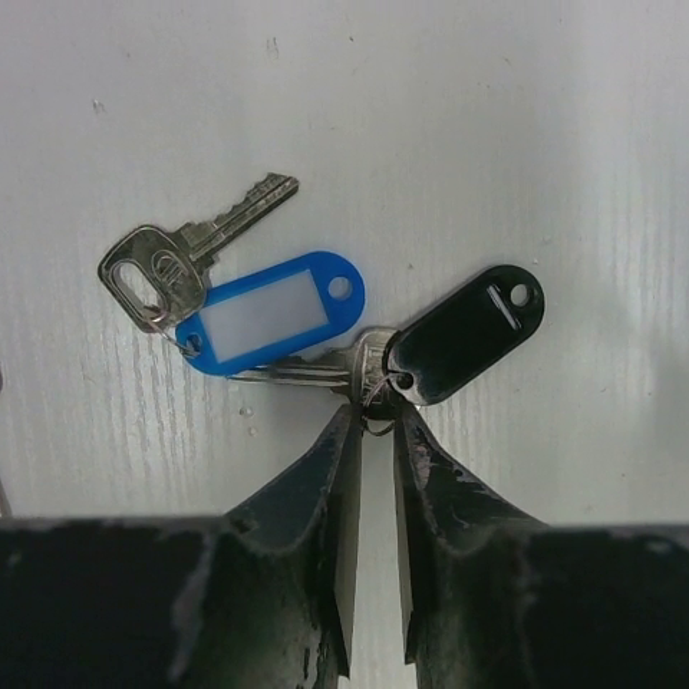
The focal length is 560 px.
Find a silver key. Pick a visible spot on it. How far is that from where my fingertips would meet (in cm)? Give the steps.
Where the fingertips would meet: at (375, 415), depth ≈ 14.9 cm
Silver key: at (172, 261), depth ≈ 13.6 cm
Ahead = object depth - fingertip depth = 13.6 - 14.9 = -1.3 cm
Right of the fingertips ≈ -4.9 cm
Down from the fingertips ≈ -3.9 cm
Total distance = √(ahead² + right² + down²) = √((-1.3)² + (-4.9)² + (-3.9)²) = 6.4 cm
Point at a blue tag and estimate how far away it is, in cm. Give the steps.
Pixel: (263, 316)
Edge pixels: (185, 345), (362, 282)
Size in pixels = √((362 - 185)² + (345 - 282)²) = 188 px
Real size ≈ 4.7 cm
Depth = focal length · real size / size in pixels = 560 · 4.7 / 188 = 14.0 cm
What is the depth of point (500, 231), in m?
0.149
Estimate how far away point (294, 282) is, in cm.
14.1
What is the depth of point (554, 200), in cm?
15.0
